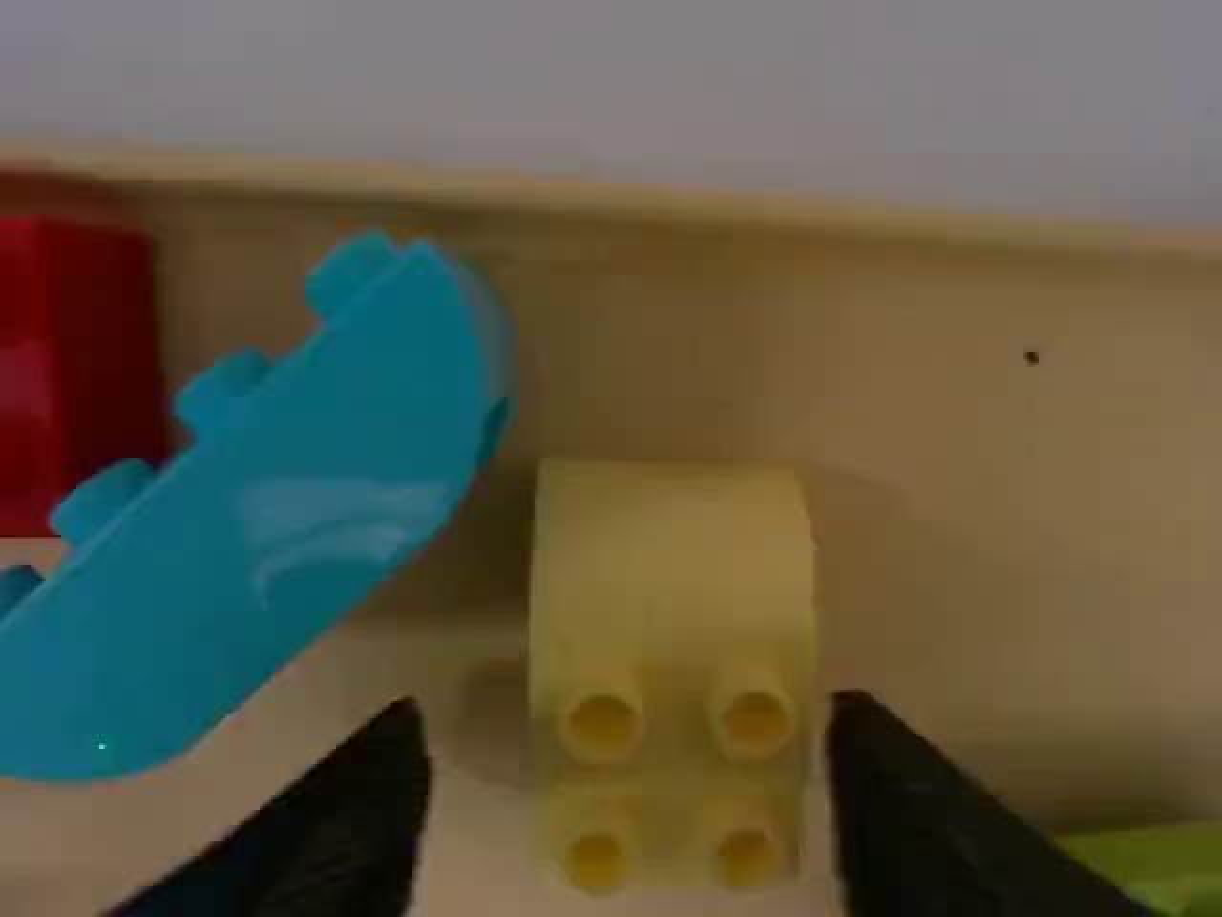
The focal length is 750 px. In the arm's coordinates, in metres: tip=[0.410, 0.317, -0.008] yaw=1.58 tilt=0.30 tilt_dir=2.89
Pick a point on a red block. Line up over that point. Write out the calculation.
Red block: pixel (77, 365)
Spot straight below the gripper: (631, 736)
Error right in the image ≈ -0.058 m
Error up in the image ≈ 0.048 m
Image right, in the arm's axes = (cos(yaw), sin(yaw)) = (cos(1.58), sin(1.58)) = (-0.009, 1.000)
Image up, in the arm's axes = (-sin(yaw), cos(yaw)) = (-1.000, -0.009)
Move = error right · image right + error up · image up = -0.058 · (-0.009, 1.000) + 0.048 · (-1.000, -0.009) = (-0.047, -0.058) m
Target = tip + move = (0.410, 0.317) + (-0.047, -0.058) = (0.363, 0.259) m
Distance to move = √((-0.047)² + (-0.058)²) = 0.075 m
Lined up before moving (within 0.02 m)? 0.075 ≥ 0.02, so no
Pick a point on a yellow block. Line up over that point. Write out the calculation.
Yellow block: pixel (673, 575)
Spot straight below the gripper: (631, 736)
Error right in the image ≈ 0.004 m
Error up in the image ≈ 0.024 m
Image right, in the arm's axes = (cos(yaw), sin(yaw)) = (cos(1.58), sin(1.58)) = (-0.009, 1.000)
Image up, in the arm's axes = (-sin(yaw), cos(yaw)) = (-1.000, -0.009)
Move = error right · image right + error up · image up = 0.004 · (-0.009, 1.000) + 0.024 · (-1.000, -0.009) = (-0.024, 0.004) m
Target = tip + move = (0.410, 0.317) + (-0.024, 0.004) = (0.386, 0.321) m
Distance to move = √((-0.024)² + 0.004²) = 0.024 m
Lined up before moving (within 0.02 m)? 0.024 ≥ 0.02, so no
